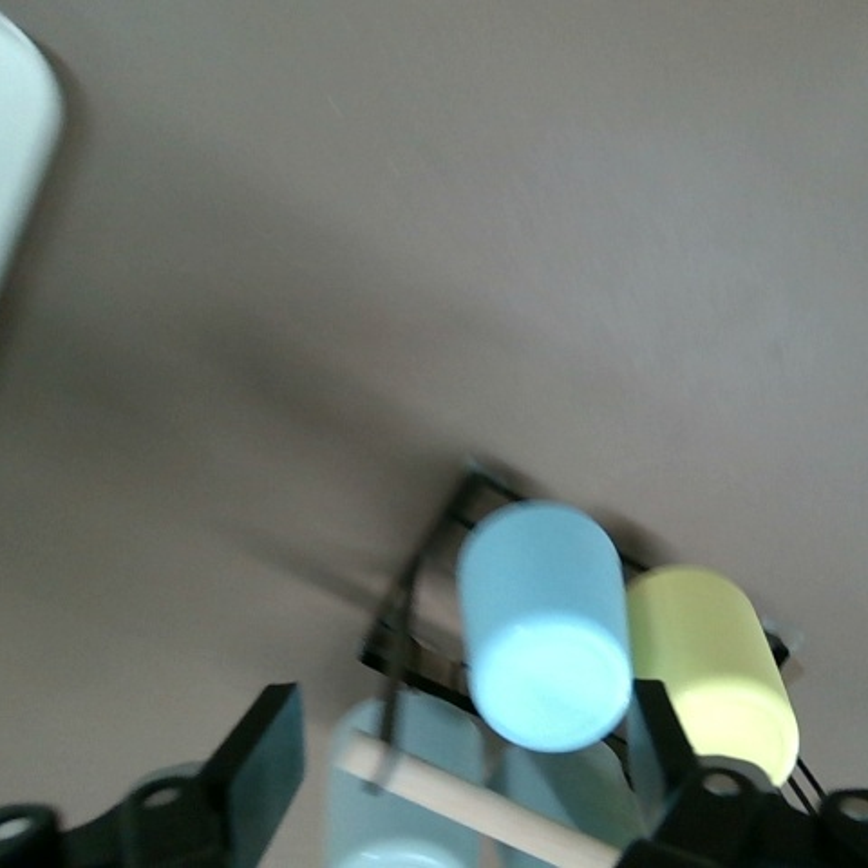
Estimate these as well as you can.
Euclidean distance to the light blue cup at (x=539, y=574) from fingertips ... 10.7 cm
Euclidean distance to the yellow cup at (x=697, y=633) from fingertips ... 15.3 cm
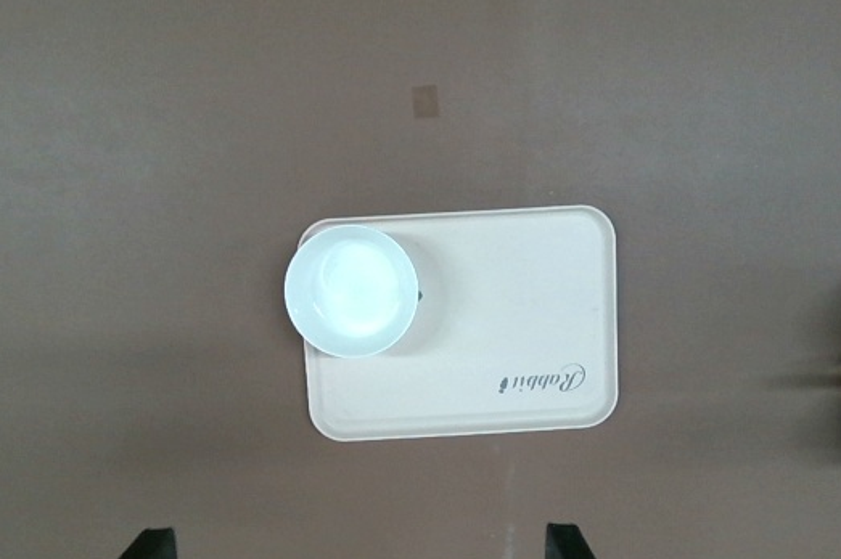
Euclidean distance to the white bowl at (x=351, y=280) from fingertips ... 43.8 cm
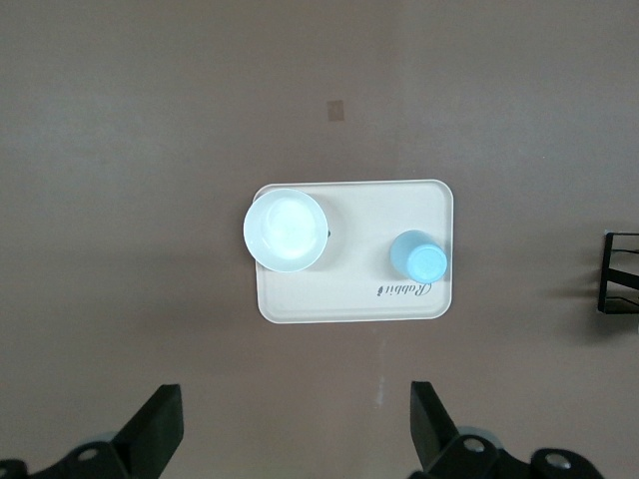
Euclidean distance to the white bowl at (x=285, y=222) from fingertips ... 43.2 cm
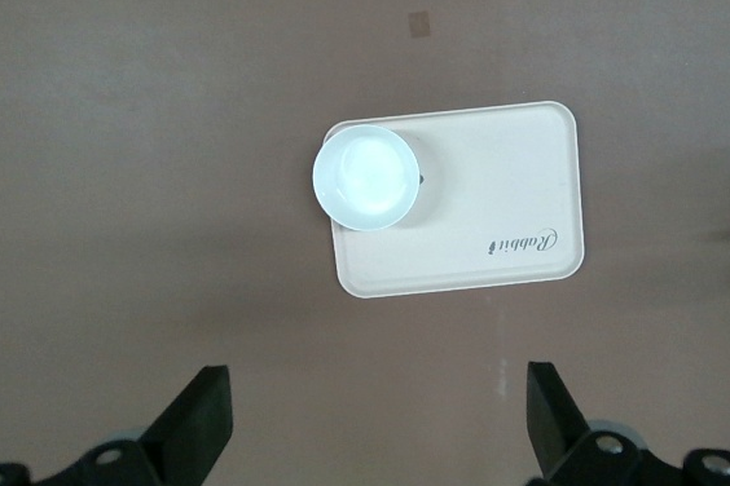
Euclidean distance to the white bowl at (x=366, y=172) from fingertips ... 44.2 cm
